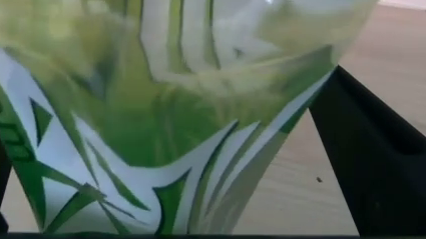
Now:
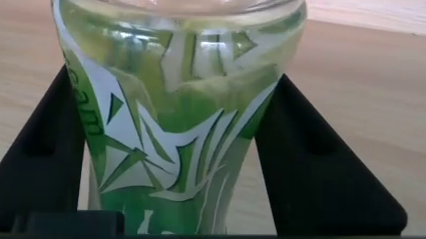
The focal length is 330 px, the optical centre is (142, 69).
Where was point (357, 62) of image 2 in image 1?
[368, 38]
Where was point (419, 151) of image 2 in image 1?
out of view
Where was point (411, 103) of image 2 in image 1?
[425, 79]
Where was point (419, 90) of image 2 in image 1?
out of view
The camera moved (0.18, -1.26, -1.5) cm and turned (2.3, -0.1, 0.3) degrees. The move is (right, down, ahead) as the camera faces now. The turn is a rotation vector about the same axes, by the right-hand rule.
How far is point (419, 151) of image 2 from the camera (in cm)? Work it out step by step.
Same point in image 1: out of view, so can't triangulate
Estimated depth: about 26.1 cm
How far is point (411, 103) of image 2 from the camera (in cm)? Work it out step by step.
Same point in image 1: (425, 79)
Lens distortion: small
With the camera's turn undone = (425, 79) rotated by (-2.3, 0.1, -0.3) degrees = (427, 91)
Parallax in x = 427 - 411 = 16 px
Pixels from centre = 427 - 142 = 285 px
Depth = (focal length * move right - pixels from centre * move ahead) / parallax = (330 * 0.18 - 285 * (-1.5)) / 16 = (59.4 - (-427.5)) / 16 = 486.9 / 16 = 30.4 cm
